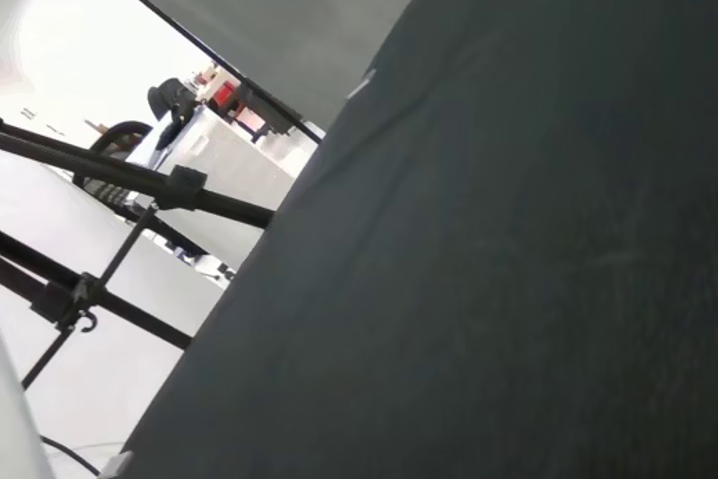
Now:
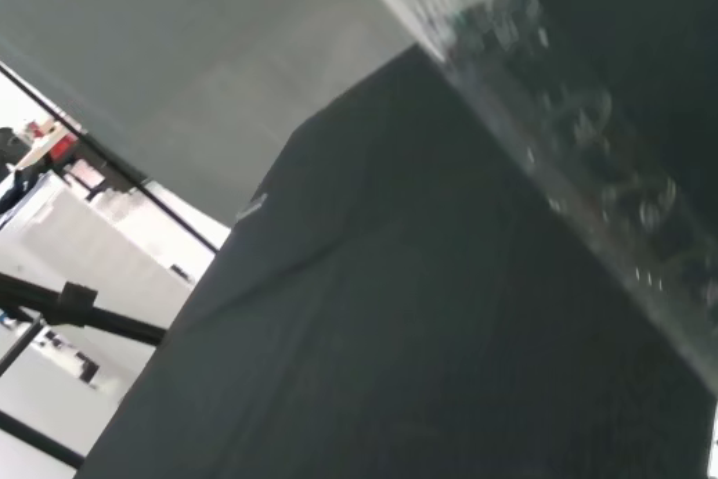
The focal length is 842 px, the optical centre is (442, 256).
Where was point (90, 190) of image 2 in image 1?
[253, 134]
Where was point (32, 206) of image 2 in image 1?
[189, 139]
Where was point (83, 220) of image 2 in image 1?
[238, 150]
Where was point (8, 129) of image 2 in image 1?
[176, 79]
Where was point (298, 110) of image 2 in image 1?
hidden
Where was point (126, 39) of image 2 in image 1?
out of view
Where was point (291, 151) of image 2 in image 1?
[401, 23]
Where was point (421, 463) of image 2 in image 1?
[497, 273]
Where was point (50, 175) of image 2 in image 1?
[204, 109]
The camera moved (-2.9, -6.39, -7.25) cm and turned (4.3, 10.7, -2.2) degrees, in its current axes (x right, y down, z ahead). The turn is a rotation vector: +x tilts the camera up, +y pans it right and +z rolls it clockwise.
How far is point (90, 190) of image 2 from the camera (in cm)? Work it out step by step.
Same point in image 1: (253, 134)
Lens distortion: small
Without the rotation = (253, 134) rotated by (-4.3, -10.7, 2.2) degrees = (85, 182)
Parallax in y = 182 - 190 = -8 px, too small to triangulate
Depth by eye: about 674.9 cm
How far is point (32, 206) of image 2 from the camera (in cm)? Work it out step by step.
Same point in image 1: (189, 139)
Lens distortion: small
Without the rotation = (189, 139) rotated by (-4.3, -10.7, 2.2) degrees = (12, 183)
Parallax in y = 183 - 206 = -23 px
Pixels from centre = 183 - 256 = -73 px
Depth = (focal length * move down - pixels from centre * move ahead) / parallax = (842 * (-6.39) - (-73) * (-7.25)) / (-23) = (-5380.38 - 529.25) / (-23) = -5909.63 / (-23) = 256.9 cm
